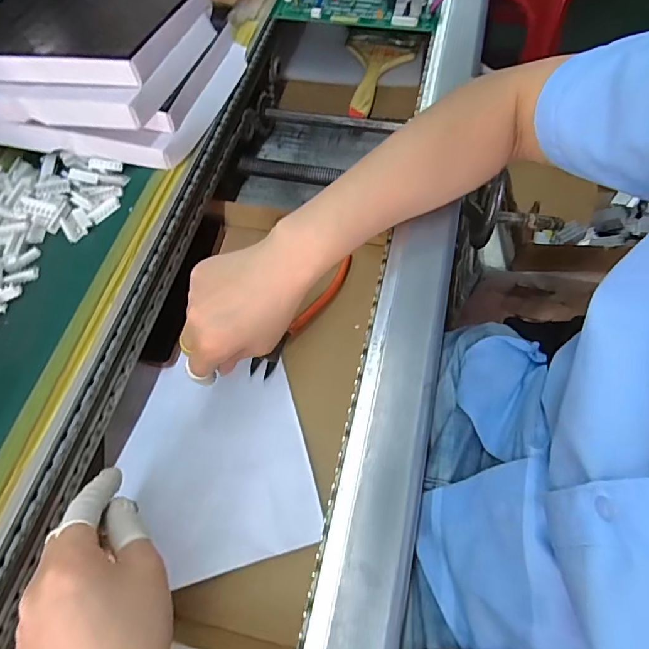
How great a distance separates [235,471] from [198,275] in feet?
0.563

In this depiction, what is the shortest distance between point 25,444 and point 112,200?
0.650ft

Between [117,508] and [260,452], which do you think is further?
[260,452]

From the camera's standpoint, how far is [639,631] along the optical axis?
22.1 centimetres

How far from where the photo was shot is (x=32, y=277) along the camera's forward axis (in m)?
0.368

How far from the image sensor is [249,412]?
0.421 m

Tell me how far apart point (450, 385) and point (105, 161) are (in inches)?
15.09

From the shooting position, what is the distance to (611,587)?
236mm

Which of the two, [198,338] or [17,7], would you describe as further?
[17,7]

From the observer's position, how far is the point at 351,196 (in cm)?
30.5

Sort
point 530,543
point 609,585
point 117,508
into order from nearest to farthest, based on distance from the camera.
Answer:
point 609,585, point 117,508, point 530,543

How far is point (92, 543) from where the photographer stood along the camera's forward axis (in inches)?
10.24

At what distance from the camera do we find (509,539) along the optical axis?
365 millimetres

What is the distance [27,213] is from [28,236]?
0.064 ft

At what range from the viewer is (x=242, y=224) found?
1.636ft

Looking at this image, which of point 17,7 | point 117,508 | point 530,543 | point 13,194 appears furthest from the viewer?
point 17,7

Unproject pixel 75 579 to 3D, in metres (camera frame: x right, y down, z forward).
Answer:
(-0.123, 0.124, 0.242)

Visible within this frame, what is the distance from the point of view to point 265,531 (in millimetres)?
375

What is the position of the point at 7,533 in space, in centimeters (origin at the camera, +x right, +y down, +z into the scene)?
(-19.8, 12.8, 30.3)

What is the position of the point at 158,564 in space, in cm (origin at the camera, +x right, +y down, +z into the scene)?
(-9.3, 13.2, 27.3)

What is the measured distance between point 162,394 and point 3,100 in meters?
0.285

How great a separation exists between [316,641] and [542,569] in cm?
17.1

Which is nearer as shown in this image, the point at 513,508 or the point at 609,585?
the point at 609,585
